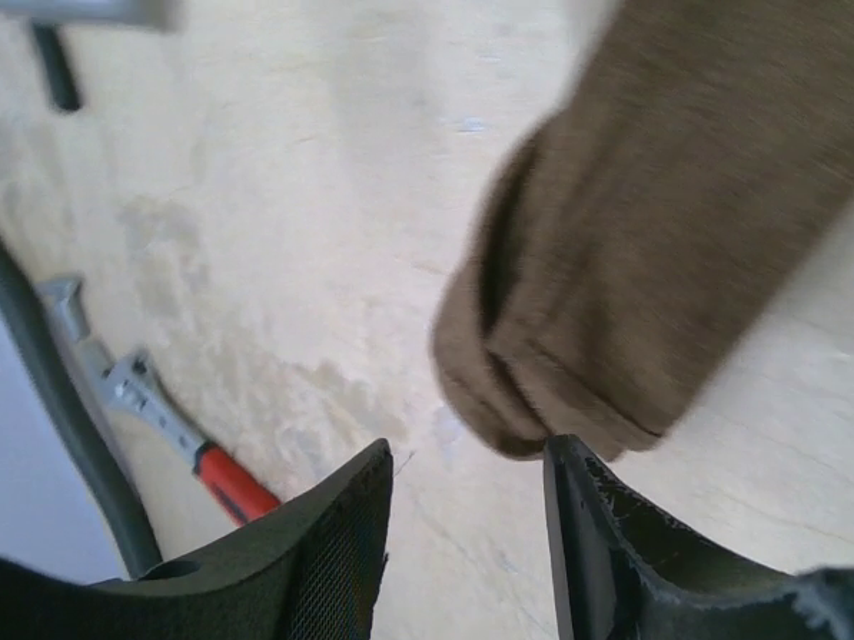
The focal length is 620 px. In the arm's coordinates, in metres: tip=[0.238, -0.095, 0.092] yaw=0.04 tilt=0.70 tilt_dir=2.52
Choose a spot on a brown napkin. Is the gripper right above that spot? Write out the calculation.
Brown napkin: pixel (675, 186)
Where the gripper would land: (575, 374)
Offset right in the image ~ 0.022 m
Offset up in the image ~ 0.057 m
Image right, in the arm's axes = (cos(yaw), sin(yaw)) = (cos(0.04), sin(0.04)) = (0.999, 0.040)
Image up, in the arm's axes = (-sin(yaw), cos(yaw)) = (-0.040, 0.999)
Move = offset right * image right + offset up * image up = 0.022 * (0.999, 0.040) + 0.057 * (-0.040, 0.999) = (0.020, 0.058) m
Target = tip + move = (0.238, -0.095) + (0.020, 0.058) = (0.258, -0.037) m
Distance to move = sqrt(0.020**2 + 0.058**2) = 0.061 m
Lined up (within 0.02 m)? 0.061 >= 0.02, so no
